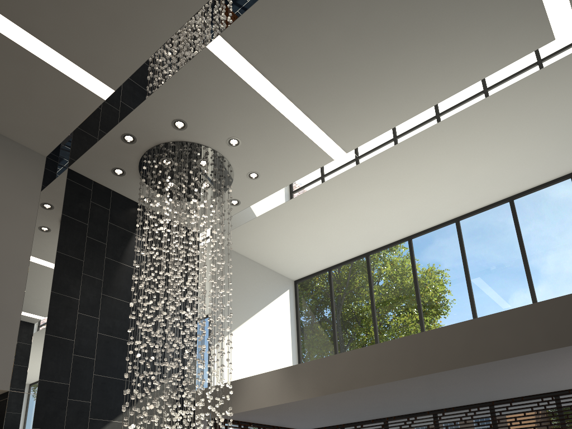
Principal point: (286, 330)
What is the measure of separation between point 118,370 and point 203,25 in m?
4.15

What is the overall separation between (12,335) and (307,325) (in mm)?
5510

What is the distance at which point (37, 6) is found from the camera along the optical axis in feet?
14.7

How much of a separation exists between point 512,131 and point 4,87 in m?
6.10

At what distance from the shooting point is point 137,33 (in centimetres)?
475

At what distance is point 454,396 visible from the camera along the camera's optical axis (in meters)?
6.54

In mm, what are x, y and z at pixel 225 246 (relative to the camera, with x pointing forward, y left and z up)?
(8716, 1097, 1513)

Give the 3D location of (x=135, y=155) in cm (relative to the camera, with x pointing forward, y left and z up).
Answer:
(638, 199, 232)

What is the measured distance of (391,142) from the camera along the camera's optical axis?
6338 mm

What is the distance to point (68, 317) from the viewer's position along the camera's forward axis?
19.8 ft

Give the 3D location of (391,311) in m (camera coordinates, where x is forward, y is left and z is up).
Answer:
(8.52, -1.86, 0.32)

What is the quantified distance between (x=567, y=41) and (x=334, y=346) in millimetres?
5629

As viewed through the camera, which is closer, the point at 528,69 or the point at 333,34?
the point at 333,34

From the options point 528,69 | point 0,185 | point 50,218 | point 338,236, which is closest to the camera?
point 528,69

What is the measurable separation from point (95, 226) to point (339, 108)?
11.9ft

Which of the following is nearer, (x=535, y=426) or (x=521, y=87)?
(x=521, y=87)

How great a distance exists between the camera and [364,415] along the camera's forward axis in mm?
7769

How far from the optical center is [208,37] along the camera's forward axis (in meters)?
4.82

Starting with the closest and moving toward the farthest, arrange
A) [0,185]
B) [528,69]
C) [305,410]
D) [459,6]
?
[459,6]
[528,69]
[0,185]
[305,410]

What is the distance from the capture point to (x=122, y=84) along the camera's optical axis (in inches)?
209

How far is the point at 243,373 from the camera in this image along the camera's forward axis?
27.1ft

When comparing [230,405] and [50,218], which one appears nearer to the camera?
[50,218]

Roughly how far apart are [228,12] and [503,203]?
5.15 m
